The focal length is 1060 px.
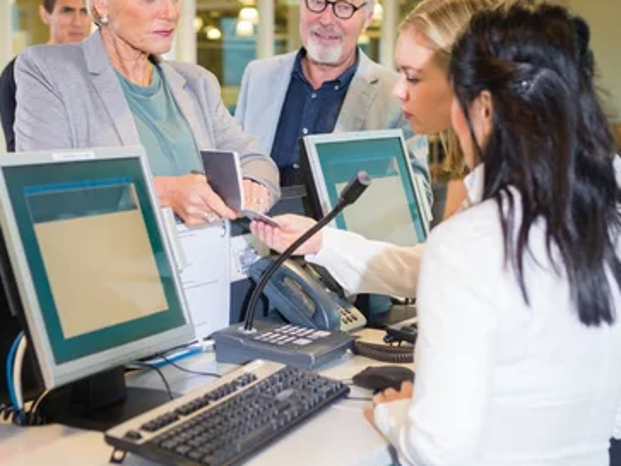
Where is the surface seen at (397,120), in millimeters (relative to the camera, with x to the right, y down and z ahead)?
(251, -322, 3057)

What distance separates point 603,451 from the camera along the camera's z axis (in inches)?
57.8

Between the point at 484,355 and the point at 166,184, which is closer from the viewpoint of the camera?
the point at 484,355

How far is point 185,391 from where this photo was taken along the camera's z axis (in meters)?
1.87

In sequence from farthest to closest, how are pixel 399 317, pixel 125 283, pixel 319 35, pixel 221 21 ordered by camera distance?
pixel 221 21, pixel 319 35, pixel 399 317, pixel 125 283

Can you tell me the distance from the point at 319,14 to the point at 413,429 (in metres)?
2.00

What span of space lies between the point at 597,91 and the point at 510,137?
164 millimetres

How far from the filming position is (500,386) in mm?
1355

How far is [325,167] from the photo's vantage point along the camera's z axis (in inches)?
89.9

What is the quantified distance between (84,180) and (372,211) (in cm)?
91

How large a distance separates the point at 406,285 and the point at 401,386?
32 cm

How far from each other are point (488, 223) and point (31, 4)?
718 cm

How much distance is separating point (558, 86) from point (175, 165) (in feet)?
3.90

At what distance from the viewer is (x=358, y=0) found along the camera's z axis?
123 inches

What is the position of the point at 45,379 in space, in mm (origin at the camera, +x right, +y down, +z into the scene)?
(-379, 209, 1512)

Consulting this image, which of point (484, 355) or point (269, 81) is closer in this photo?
point (484, 355)

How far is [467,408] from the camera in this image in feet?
4.26

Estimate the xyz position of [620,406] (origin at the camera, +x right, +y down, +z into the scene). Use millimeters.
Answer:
(460, 258, 1581)

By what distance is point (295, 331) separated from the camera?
214cm

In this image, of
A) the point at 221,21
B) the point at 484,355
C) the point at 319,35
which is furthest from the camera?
the point at 221,21

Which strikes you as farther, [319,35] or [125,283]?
[319,35]

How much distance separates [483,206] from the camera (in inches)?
53.9

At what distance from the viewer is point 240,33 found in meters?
9.70
